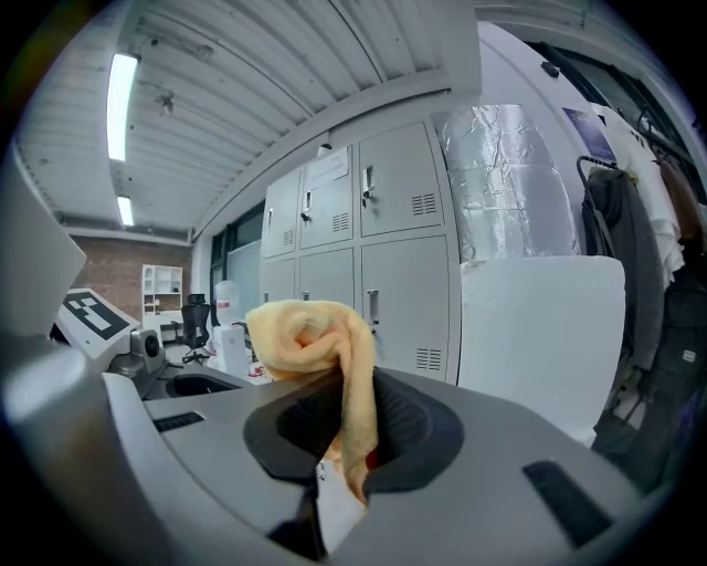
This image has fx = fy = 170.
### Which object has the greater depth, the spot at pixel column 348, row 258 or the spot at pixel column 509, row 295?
The spot at pixel column 348, row 258.

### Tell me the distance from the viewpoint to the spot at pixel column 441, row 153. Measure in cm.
41.5 cm.

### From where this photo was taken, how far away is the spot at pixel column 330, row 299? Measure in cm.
60.3 cm.

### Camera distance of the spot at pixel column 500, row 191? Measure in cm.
39.4 cm.

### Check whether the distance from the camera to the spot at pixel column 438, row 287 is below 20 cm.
Nope.

